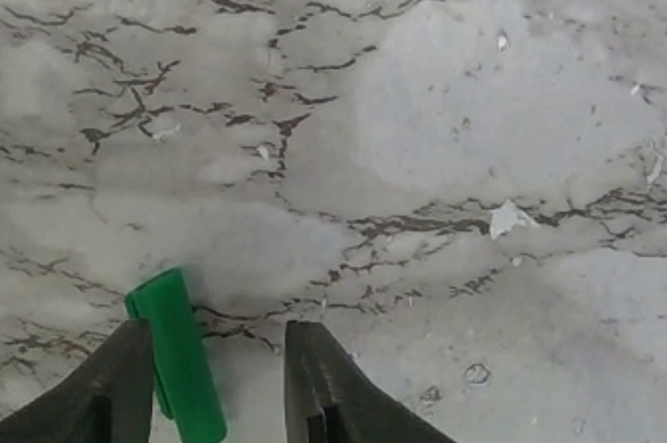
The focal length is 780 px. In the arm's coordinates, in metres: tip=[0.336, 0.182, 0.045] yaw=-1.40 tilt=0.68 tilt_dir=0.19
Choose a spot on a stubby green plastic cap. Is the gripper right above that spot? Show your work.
Stubby green plastic cap: at (161, 303)
Going straight down, the gripper lands at: (225, 294)
Gap right in the image ≈ -0.013 m
Gap up in the image ≈ 0.000 m
Image right, in the arm's axes = (cos(yaw), sin(yaw)) = (cos(-1.40), sin(-1.40)) = (0.170, -0.985)
Image up, in the arm's axes = (-sin(yaw), cos(yaw)) = (0.985, 0.170)
Move = gap right × image right + gap up × image up = -0.013 × (0.170, -0.985) + 0.000 × (0.985, 0.170) = (-0.002, 0.013) m
Target = tip + move = (0.336, 0.182) + (-0.002, 0.013) = (0.334, 0.195) m
Length of the move = √((-0.002)² + 0.013²) = 0.013 m
Lined up (within 0.02 m)? 0.013 < 0.02, so yes
